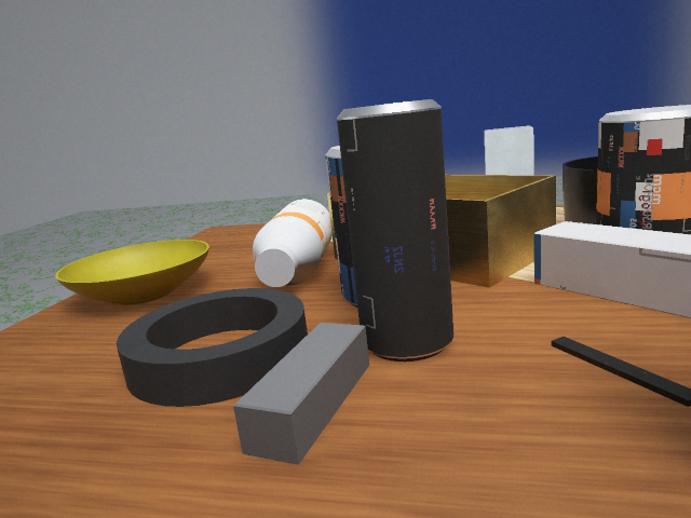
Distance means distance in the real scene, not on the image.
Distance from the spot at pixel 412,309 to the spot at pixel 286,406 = 9.1 centimeters
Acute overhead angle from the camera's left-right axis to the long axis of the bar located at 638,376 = 64°
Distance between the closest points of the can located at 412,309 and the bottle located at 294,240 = 8.6 centimeters
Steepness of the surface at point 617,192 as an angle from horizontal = 90°
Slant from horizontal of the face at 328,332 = 0°
